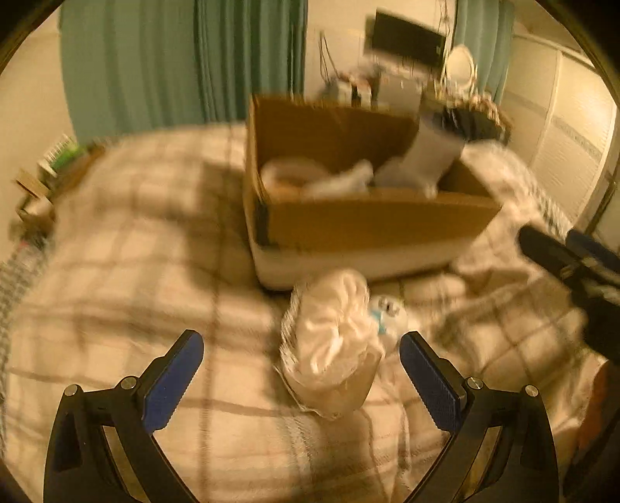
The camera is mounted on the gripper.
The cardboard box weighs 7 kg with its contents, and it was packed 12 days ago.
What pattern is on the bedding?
A plaid pattern of crossing stripes

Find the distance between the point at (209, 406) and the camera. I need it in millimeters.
102

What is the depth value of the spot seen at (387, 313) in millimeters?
167

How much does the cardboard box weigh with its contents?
The cardboard box weighs 7 kg with its contents.

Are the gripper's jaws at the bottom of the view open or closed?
The gripper is open, with its two jaws spread apart.

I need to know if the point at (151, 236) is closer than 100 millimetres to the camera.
no

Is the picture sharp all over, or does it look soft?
The picture looks soft and somewhat blurry, especially in the background.

